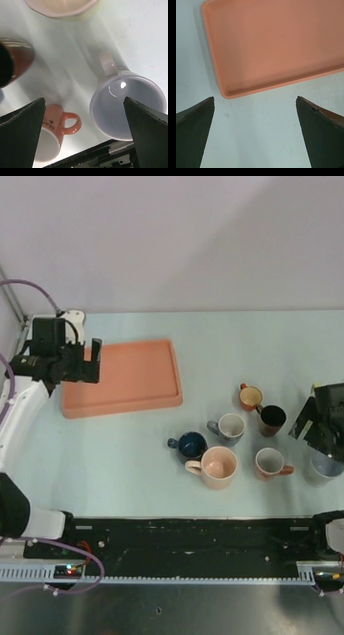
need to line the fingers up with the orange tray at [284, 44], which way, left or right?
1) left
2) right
2
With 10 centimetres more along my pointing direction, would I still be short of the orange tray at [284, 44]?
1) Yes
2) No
1
